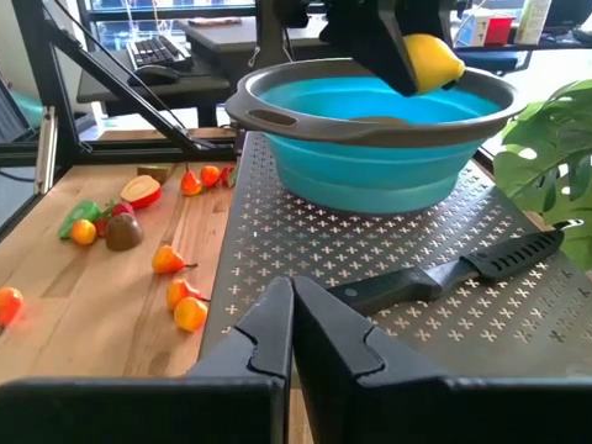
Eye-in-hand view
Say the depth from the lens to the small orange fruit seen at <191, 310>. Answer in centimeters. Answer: ~37.6 cm
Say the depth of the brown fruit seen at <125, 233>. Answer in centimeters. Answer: ~49.6 cm
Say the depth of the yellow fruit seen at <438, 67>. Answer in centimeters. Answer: ~28.2 cm
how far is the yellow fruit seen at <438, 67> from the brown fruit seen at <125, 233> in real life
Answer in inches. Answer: ~15.1 in
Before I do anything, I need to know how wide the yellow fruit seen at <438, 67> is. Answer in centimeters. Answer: ~3.2 cm
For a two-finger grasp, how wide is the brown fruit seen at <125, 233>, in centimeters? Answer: ~4.2 cm
